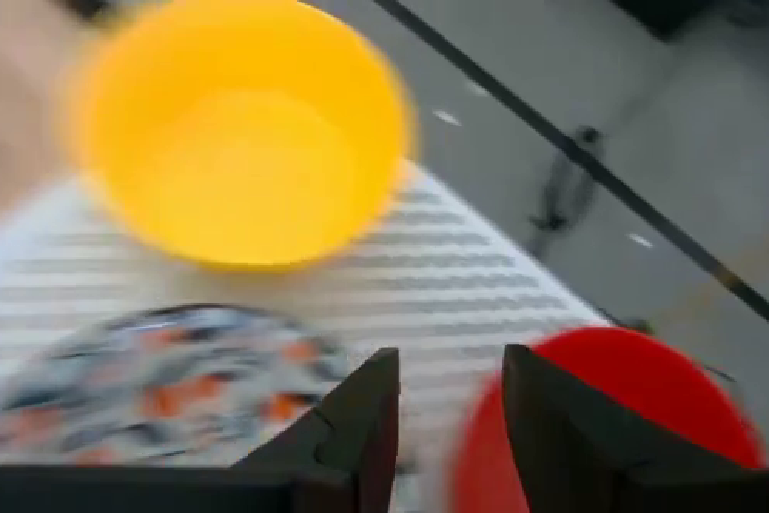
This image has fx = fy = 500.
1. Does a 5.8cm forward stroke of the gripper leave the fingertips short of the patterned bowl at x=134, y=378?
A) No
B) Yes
A
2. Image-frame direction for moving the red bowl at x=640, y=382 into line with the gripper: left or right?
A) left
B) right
A
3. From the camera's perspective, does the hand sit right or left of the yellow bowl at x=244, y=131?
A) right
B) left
A
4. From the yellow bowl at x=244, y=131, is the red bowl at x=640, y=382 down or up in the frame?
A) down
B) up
A
